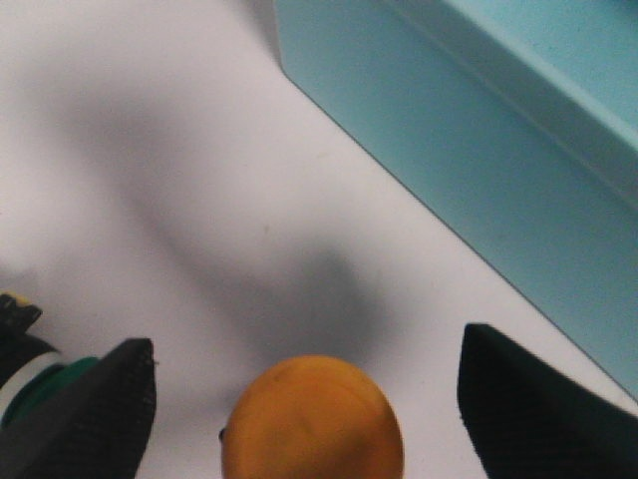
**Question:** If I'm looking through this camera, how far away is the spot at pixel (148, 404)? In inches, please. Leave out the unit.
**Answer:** 3.7

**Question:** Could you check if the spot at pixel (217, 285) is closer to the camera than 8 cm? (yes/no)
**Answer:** No.

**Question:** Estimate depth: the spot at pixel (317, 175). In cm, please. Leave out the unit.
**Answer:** 20.7

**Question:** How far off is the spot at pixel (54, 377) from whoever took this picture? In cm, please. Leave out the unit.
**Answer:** 15.4

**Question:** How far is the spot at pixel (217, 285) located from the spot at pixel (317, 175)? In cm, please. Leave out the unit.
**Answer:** 6.2

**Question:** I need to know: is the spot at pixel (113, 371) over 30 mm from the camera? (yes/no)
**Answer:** Yes.

